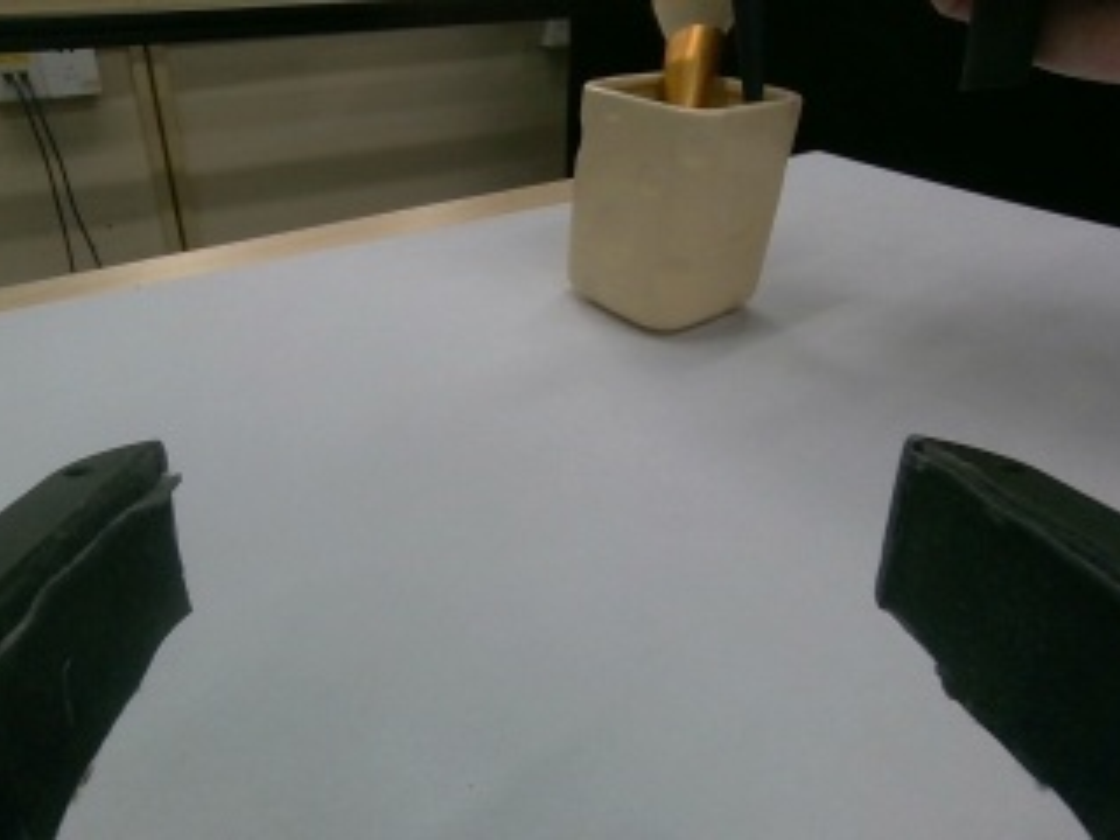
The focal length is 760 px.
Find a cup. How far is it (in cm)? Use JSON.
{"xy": [680, 166], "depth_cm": 33.1}
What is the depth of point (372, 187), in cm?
172.0
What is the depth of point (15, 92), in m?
1.217
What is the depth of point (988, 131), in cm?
87.0
